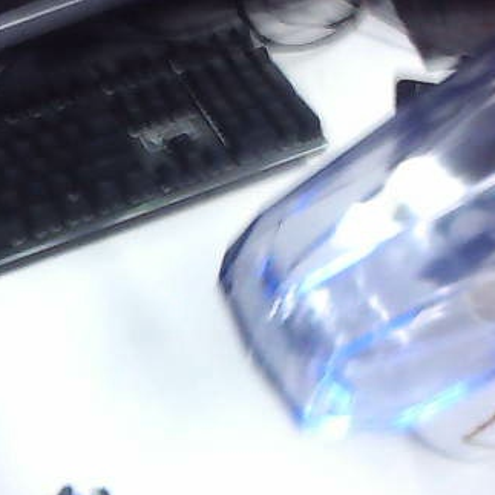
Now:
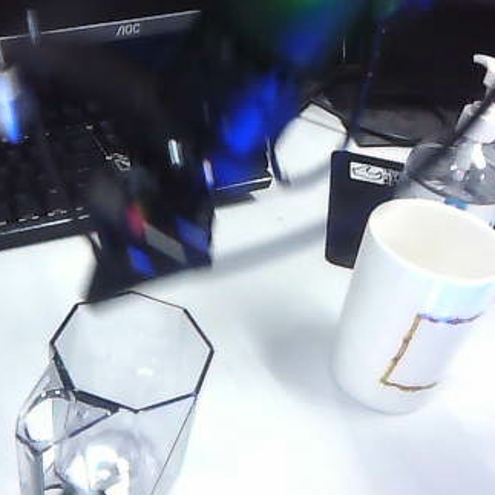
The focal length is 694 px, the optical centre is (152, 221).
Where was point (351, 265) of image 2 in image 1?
hidden
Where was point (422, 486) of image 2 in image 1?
out of view
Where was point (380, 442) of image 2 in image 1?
out of view
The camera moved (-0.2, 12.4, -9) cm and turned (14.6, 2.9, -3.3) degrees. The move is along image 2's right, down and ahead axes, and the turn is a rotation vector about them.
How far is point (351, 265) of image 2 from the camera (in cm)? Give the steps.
Same point in image 1: hidden, so can't triangulate
Estimated depth ~ 58.4 cm
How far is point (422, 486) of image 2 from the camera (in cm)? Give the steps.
Same point in image 1: out of view, so can't triangulate
Estimated depth ~ 41.7 cm
